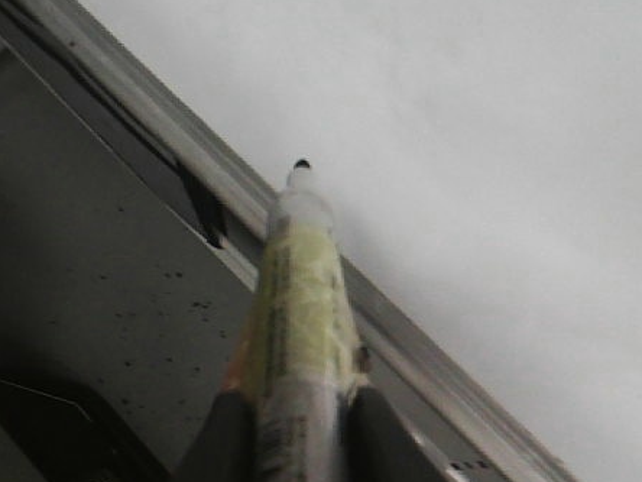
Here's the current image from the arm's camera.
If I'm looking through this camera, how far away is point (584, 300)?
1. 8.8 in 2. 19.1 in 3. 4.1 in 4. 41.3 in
1. 8.8 in
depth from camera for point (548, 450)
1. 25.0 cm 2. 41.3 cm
1. 25.0 cm
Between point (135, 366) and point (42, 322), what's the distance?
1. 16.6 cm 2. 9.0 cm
1. 16.6 cm
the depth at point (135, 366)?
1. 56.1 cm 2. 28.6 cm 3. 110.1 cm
3. 110.1 cm
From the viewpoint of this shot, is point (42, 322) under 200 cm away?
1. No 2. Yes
2. Yes
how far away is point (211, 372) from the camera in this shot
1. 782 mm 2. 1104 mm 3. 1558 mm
2. 1104 mm
